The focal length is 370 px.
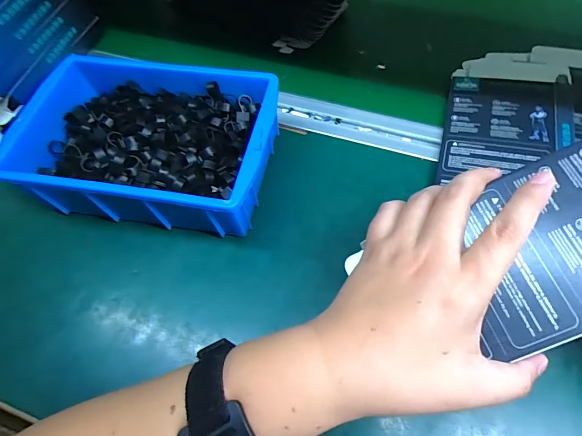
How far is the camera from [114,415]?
19.7cm

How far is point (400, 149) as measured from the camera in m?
0.346

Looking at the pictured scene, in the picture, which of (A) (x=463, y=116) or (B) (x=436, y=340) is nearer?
(B) (x=436, y=340)

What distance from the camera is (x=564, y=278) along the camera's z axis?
0.625ft

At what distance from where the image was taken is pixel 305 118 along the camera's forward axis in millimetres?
379

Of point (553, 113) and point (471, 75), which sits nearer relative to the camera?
point (553, 113)

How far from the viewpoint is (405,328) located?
17.3 cm

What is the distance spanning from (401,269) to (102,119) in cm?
30.0

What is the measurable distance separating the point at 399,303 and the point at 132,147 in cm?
24.6

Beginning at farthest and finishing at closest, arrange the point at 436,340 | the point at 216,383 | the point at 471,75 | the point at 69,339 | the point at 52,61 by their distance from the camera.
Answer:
the point at 52,61 → the point at 471,75 → the point at 69,339 → the point at 216,383 → the point at 436,340

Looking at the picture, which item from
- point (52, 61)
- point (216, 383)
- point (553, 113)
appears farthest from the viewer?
point (52, 61)

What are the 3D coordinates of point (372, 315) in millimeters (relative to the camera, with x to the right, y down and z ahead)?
(42, 49, 184)

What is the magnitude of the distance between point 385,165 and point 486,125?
100 millimetres

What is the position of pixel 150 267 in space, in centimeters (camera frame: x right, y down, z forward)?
(-11.4, 4.1, 31.3)

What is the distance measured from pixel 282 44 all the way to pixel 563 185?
0.337 meters

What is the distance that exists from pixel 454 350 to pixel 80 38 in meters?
0.509

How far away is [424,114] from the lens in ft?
1.205

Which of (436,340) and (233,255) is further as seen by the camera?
(233,255)

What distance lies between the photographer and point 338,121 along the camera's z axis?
1.237 ft

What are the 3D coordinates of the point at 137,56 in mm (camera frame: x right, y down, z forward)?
(-185, -197, 465)

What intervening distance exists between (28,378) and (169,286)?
0.384 ft

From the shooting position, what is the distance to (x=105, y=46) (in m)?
0.482

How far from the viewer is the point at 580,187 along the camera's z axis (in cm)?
19.9
